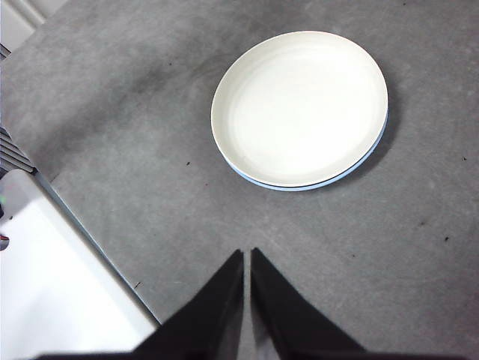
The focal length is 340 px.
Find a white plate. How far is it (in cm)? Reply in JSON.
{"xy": [301, 107], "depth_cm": 41.7}
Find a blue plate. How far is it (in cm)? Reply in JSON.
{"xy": [352, 169], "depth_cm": 35.6}
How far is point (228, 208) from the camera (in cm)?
40.0
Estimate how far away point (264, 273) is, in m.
0.101
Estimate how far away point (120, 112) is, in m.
0.512
